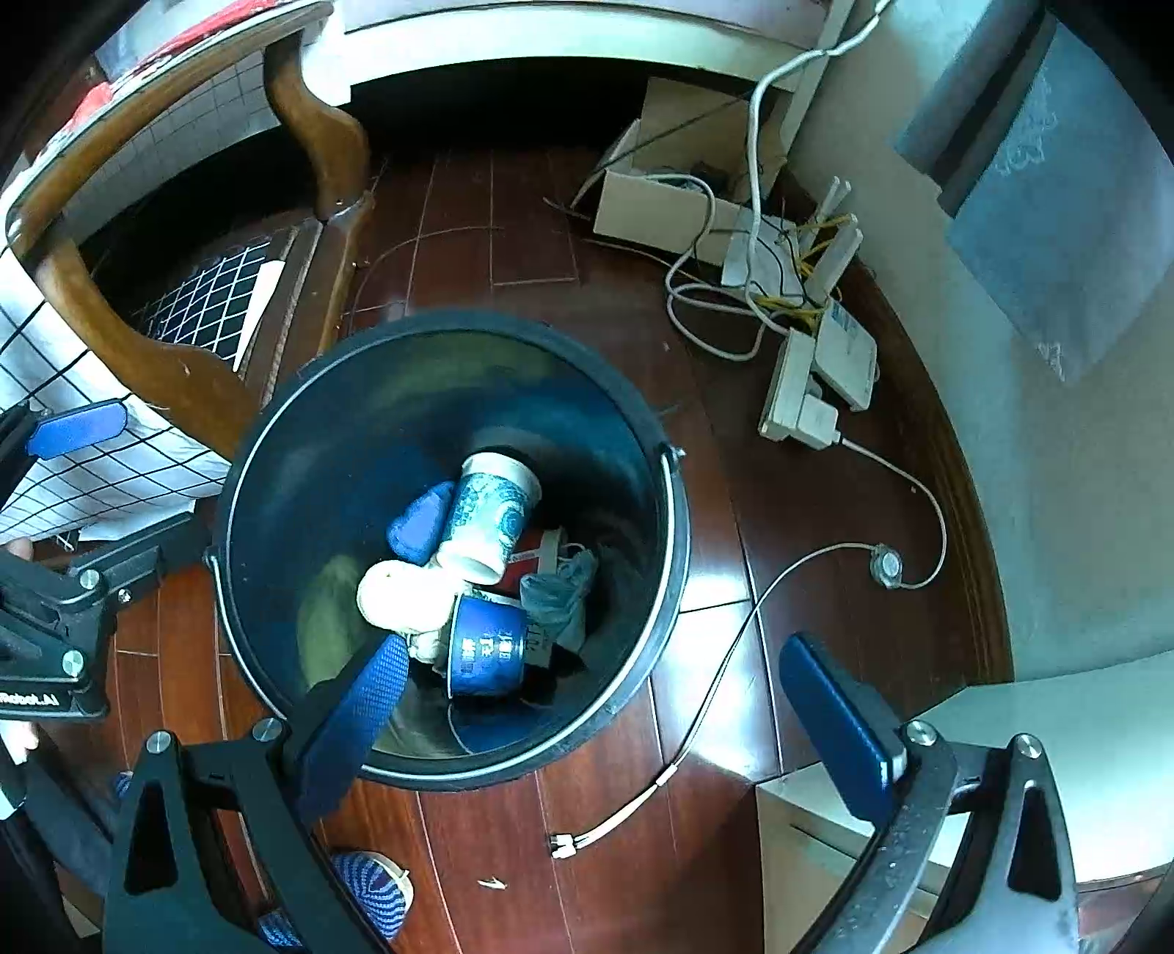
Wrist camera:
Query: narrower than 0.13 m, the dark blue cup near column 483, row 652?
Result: yep
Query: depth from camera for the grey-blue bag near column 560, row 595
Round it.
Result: I'd say 34 cm.
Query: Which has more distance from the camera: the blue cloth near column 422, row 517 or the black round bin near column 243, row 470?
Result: The blue cloth is more distant.
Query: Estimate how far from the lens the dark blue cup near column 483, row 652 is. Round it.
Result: 29 cm or so.
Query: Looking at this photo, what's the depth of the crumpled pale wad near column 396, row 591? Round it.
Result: Roughly 30 cm.
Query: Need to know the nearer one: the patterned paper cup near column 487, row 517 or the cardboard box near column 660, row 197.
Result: The patterned paper cup is closest.
